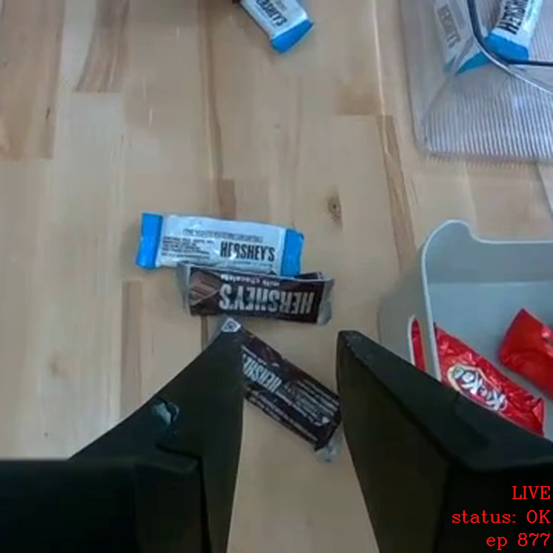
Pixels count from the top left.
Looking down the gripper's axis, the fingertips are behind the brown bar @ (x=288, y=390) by 13 cm.
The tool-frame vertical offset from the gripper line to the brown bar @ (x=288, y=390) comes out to 9 cm down.
